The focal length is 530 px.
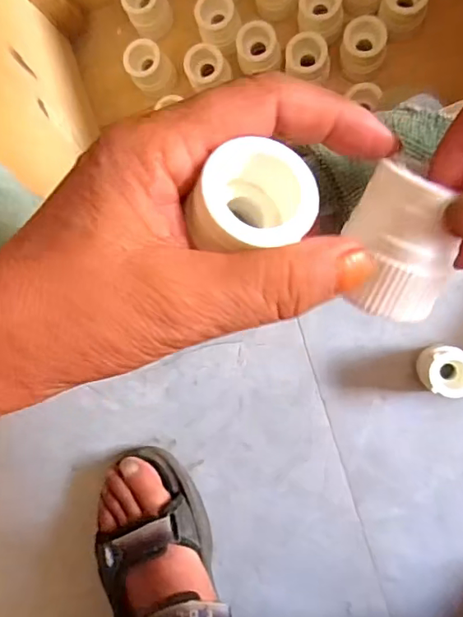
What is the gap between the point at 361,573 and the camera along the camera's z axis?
478mm

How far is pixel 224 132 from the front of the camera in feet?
0.480

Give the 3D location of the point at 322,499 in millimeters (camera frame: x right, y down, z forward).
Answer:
(82, 172, 481)

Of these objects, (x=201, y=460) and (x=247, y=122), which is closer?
(x=247, y=122)

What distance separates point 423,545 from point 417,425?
0.337ft

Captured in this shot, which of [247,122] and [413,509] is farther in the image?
[413,509]

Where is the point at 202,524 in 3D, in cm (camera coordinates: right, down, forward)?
(-2.7, 20.0, 49.6)

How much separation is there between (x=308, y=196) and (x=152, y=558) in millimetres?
388

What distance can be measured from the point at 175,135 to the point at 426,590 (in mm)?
470

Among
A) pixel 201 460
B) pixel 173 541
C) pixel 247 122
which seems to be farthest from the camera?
pixel 201 460

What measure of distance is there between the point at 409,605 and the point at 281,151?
1.514ft

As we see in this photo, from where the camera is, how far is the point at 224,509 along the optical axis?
49.4 centimetres

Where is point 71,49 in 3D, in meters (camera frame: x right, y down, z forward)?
(-0.155, -0.250, 0.500)

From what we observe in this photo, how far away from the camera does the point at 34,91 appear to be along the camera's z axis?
383mm

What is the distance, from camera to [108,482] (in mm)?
485

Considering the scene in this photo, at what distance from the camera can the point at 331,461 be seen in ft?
1.571

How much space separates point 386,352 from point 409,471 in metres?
0.104

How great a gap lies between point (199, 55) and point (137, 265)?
14.70 inches

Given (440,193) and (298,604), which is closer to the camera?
(440,193)

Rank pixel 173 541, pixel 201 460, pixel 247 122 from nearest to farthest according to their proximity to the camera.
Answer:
pixel 247 122 → pixel 173 541 → pixel 201 460

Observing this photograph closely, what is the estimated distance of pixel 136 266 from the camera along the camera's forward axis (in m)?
0.132

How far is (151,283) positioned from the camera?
132mm

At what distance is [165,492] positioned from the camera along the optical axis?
0.476 m
